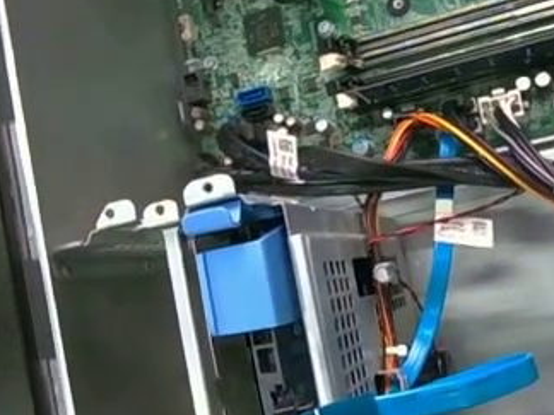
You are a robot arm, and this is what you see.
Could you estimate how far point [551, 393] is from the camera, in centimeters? It's 31.3 cm away.
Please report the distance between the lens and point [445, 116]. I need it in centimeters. The depth is 28.2 cm.
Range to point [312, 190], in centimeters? Roughly 28.7 cm from the viewpoint.
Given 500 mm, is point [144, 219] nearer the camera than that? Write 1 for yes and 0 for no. 1
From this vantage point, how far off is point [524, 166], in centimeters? It's roughly 25.7 cm from the lens.
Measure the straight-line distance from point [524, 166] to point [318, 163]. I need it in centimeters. They're about 8.2 cm apart.
